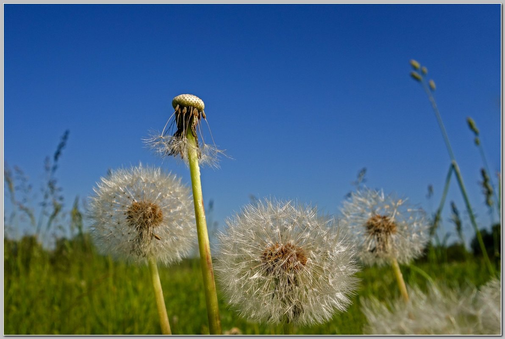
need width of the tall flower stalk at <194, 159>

Something like 0.011 metres.

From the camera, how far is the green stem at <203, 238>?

Somewhere near 0.196 metres.

